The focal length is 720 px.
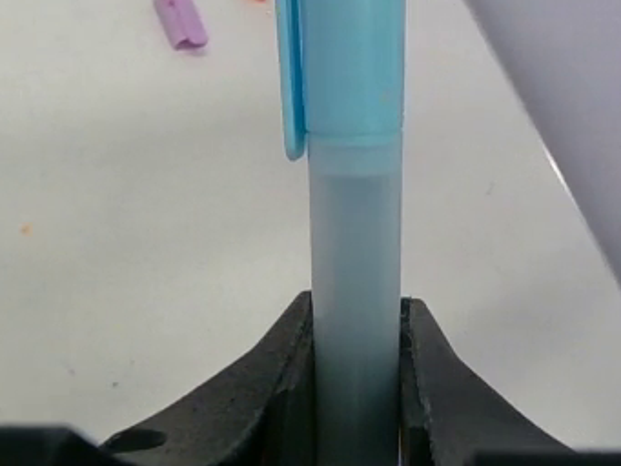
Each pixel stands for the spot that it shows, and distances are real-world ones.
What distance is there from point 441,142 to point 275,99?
6.61 inches

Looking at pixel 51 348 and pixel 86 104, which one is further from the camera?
pixel 86 104

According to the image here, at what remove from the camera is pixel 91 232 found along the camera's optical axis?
39.4 centimetres

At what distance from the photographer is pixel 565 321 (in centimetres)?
60.9

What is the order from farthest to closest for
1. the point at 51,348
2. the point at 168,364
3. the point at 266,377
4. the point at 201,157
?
the point at 201,157
the point at 168,364
the point at 51,348
the point at 266,377

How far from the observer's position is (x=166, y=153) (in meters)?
0.441

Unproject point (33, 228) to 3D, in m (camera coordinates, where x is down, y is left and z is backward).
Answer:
(-0.002, 0.139, -0.377)

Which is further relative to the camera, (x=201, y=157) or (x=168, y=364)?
(x=201, y=157)

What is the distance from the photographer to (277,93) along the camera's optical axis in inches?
20.25

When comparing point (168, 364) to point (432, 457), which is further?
point (168, 364)

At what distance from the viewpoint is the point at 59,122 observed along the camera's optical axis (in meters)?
0.409

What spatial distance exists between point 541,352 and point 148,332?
0.334m

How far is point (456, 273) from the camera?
550mm

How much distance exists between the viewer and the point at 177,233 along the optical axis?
1.388ft

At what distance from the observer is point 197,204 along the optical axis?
439 millimetres

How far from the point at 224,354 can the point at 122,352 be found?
0.058 metres

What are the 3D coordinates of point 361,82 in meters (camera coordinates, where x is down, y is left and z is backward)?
(-0.021, -0.007, -0.098)

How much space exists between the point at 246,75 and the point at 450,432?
45.1 centimetres

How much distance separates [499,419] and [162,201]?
36.3 cm

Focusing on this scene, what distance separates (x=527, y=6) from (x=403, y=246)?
0.364 metres

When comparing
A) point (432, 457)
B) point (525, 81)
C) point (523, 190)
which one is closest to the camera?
point (432, 457)

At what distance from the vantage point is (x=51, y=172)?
1.295 feet

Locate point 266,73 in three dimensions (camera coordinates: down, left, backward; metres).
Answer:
(-0.114, 0.030, -0.517)
